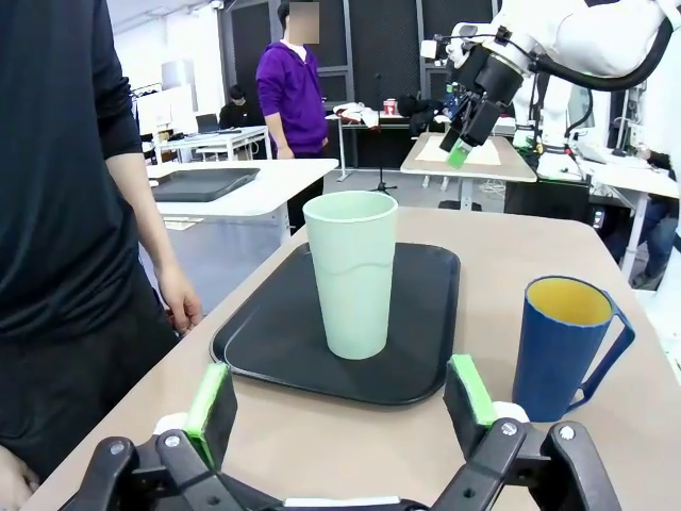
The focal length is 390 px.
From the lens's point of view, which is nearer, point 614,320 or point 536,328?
point 536,328

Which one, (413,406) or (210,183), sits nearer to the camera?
(413,406)

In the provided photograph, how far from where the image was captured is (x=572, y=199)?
1.526 m

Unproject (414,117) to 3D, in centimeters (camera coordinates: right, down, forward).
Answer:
(79.4, -152.9, 379.3)

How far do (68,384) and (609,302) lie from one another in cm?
55.7

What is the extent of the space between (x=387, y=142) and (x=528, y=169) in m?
2.821

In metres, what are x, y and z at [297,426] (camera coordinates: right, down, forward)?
(-0.037, 0.146, 0.324)

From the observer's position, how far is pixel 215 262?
270.6 cm

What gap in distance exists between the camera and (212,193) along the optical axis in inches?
39.60

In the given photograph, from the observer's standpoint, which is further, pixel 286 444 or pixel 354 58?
pixel 354 58

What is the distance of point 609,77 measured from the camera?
0.350 meters

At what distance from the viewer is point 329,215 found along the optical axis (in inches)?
15.20

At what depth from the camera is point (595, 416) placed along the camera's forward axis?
0.944 feet

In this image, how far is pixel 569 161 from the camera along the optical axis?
1.505 metres

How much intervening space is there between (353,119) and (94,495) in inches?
161.33

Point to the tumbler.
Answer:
(351, 273)

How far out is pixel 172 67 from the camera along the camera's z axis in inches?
187.90

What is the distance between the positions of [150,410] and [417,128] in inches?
155.83
